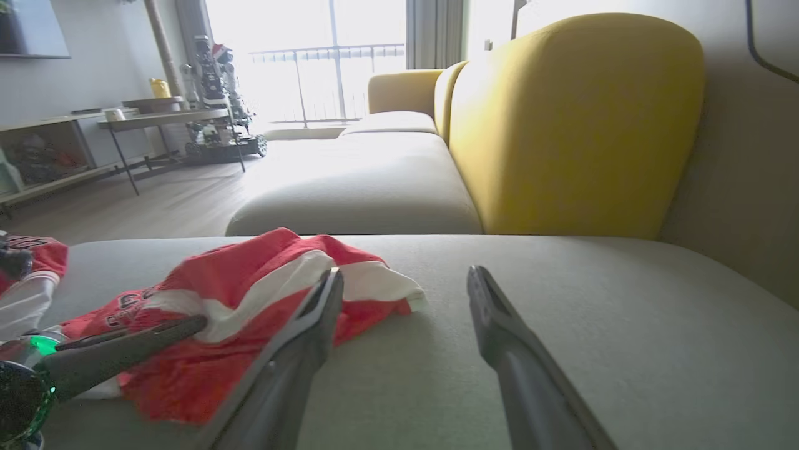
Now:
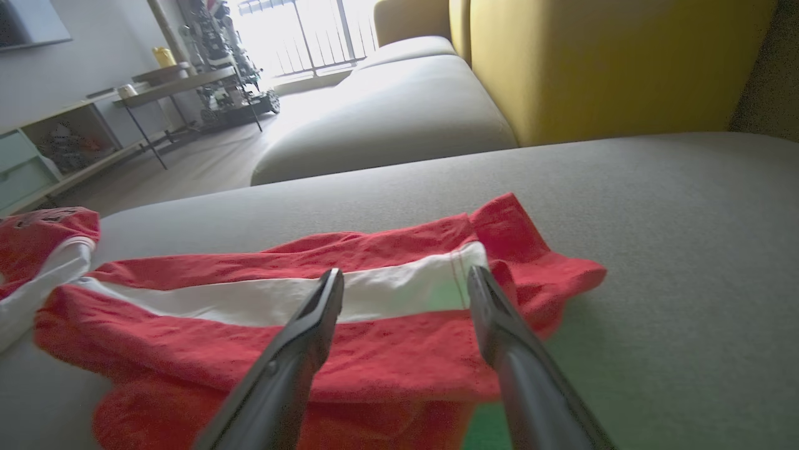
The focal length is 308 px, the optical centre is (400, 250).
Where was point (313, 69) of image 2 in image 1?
[305, 121]
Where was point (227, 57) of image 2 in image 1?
[223, 99]
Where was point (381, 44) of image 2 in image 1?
[371, 111]
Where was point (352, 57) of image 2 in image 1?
[343, 117]
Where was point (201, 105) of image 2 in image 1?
[187, 137]
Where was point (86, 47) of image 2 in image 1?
[82, 67]
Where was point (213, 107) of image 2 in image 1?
[199, 141]
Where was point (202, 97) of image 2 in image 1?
[190, 131]
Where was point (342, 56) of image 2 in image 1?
[334, 114]
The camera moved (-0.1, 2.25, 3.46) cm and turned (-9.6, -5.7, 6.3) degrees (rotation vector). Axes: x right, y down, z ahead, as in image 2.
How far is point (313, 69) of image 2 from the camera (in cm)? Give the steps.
Same point in image 1: (305, 121)
Lens distortion: small
With the camera's turn undone = (305, 121) rotated by (9.6, 5.7, -6.3) degrees = (314, 71)
Parallax in y = 71 - 69 = 2 px, too small to triangulate
Depth ≈ 369.6 cm
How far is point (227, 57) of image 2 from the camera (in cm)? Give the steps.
Same point in image 1: (223, 99)
Lens distortion: small
With the camera's turn undone = (223, 99) rotated by (9.6, 5.7, -6.3) degrees = (229, 60)
Parallax in y = 60 - 57 = 3 px, too small to triangulate
Depth ≈ 247.6 cm
